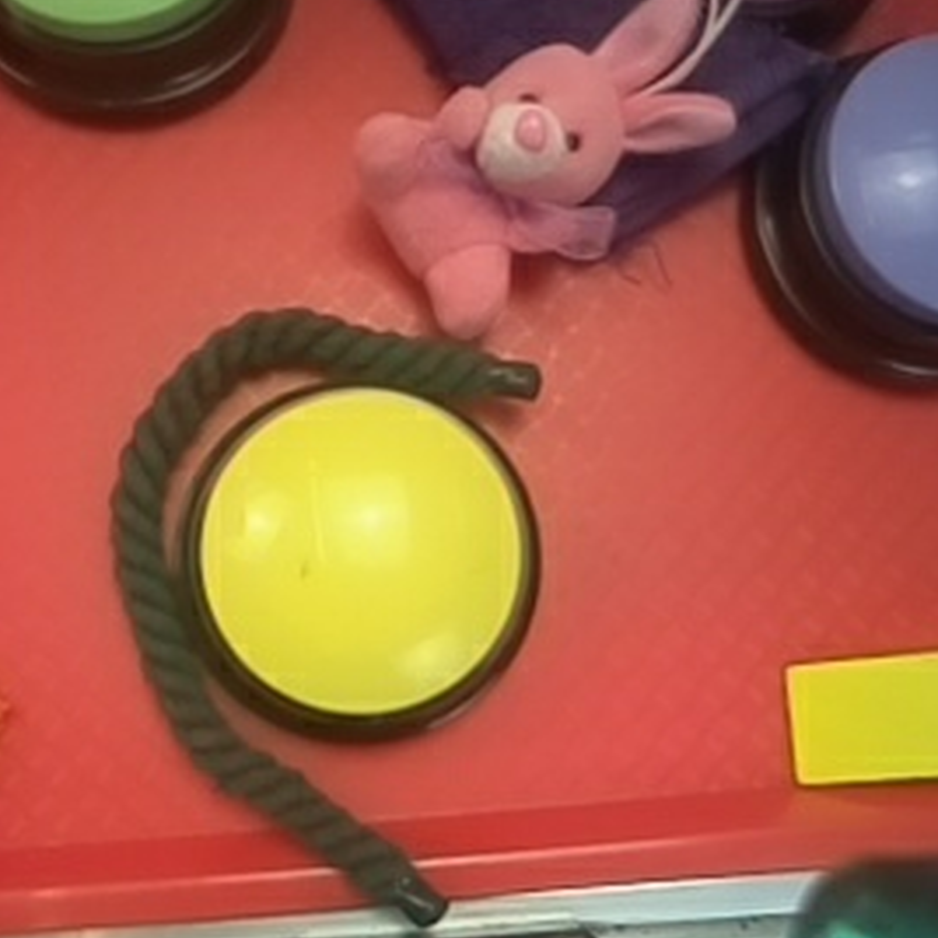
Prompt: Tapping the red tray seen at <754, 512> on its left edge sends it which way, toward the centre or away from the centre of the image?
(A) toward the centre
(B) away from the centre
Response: B

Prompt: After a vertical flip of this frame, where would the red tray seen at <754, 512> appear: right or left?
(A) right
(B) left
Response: A

